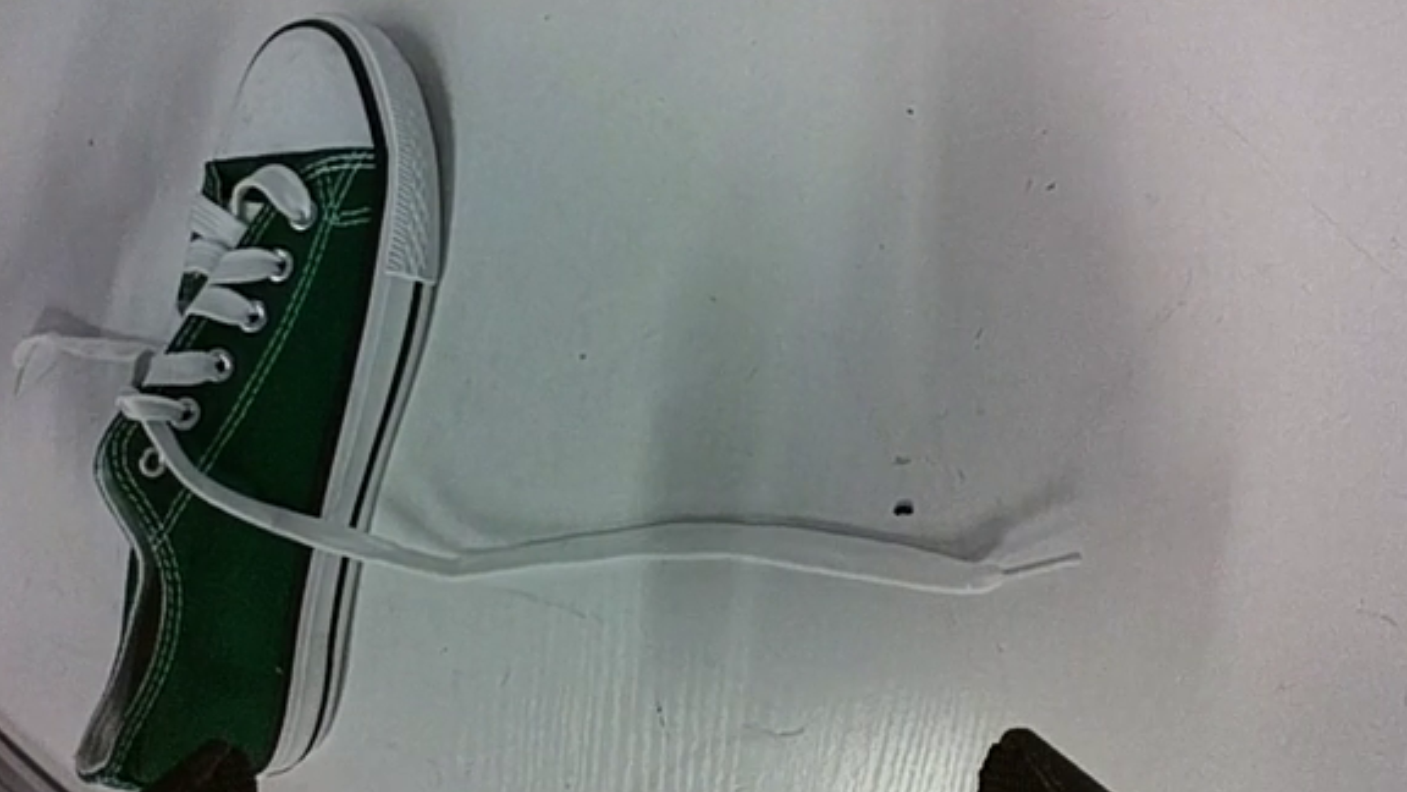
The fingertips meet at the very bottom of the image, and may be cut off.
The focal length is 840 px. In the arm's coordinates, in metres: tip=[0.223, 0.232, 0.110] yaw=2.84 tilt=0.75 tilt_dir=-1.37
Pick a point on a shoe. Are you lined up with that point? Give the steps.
Shoe: at (265, 411)
Spot straight below the gripper: (821, 647)
Offset right in the picture ≈ -0.152 m
Offset up in the picture ≈ 0.063 m
Picture right, in the arm's axes = (cos(yaw), sin(yaw)) = (cos(2.84), sin(2.84)) = (-0.955, 0.297)
Picture up, in the arm's axes = (-sin(yaw), cos(yaw)) = (-0.297, -0.955)
Move = offset right × picture right + offset up × picture up = -0.152 × (-0.955, 0.297) + 0.063 × (-0.297, -0.955) = (0.126, -0.105) m
Target = tip + move = (0.223, 0.232) + (0.126, -0.105) = (0.349, 0.127) m
Length of the move = √(0.126² + (-0.105)²) = 0.164 m
Lined up (within 0.02 m)? 0.164 ≥ 0.02, so no
